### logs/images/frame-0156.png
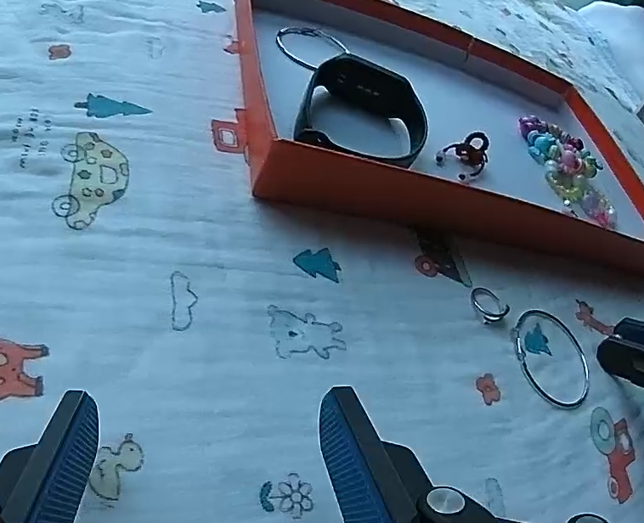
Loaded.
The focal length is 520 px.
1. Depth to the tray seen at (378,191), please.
Around 21.2 cm.
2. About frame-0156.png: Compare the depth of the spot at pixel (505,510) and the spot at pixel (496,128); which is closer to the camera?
The spot at pixel (505,510) is nearer the lens.
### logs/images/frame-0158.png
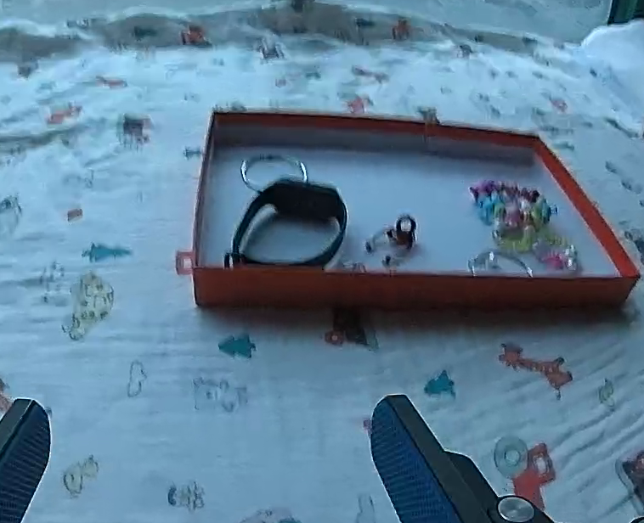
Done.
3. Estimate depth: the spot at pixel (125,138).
Around 41.6 cm.
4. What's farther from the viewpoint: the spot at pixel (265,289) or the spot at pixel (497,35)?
The spot at pixel (497,35), it's more distant.
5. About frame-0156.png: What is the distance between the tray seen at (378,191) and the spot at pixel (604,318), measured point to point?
Estimated: 15.7 cm.
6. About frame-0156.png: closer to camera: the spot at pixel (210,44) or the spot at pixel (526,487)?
Looks like the spot at pixel (526,487).
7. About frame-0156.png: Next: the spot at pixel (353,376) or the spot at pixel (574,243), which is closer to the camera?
Going with the spot at pixel (353,376).
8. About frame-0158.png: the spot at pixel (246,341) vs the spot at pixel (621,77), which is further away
the spot at pixel (621,77)
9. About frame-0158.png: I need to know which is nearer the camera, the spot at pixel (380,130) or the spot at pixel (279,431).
I'd say the spot at pixel (279,431).
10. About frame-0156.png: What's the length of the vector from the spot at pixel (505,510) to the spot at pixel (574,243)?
That's roughly 15.5 cm.
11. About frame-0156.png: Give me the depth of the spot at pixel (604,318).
Its depth is about 26.2 cm.
